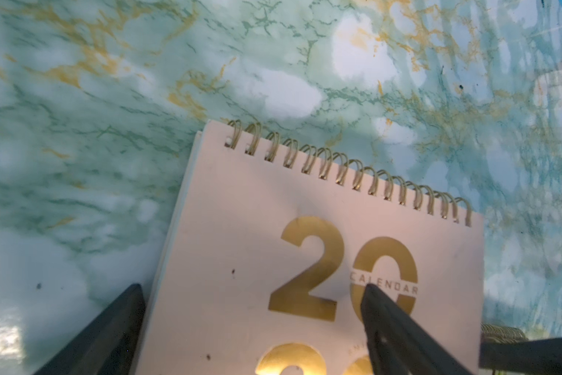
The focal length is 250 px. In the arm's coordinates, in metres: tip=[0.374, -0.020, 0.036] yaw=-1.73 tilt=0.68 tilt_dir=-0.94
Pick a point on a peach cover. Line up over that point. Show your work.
Peach cover: at (228, 256)
Going straight down, the gripper lands at: (248, 297)
Error right in the image ~ -0.006 m
Error up in the image ~ 0.015 m
Image right, in the arm's axes = (cos(yaw), sin(yaw)) = (cos(-1.73), sin(-1.73)) = (-0.159, -0.987)
Image up, in the arm's axes = (-sin(yaw), cos(yaw)) = (0.987, -0.159)
Move = error right * image right + error up * image up = -0.006 * (-0.159, -0.987) + 0.015 * (0.987, -0.159) = (0.016, 0.004) m
Goal = tip + move = (0.374, -0.020) + (0.016, 0.004) = (0.390, -0.016) m
Length of the move = sqrt(0.016**2 + 0.004**2) = 0.016 m
Lined up already (within 0.02 m)? 0.016 < 0.02, so yes
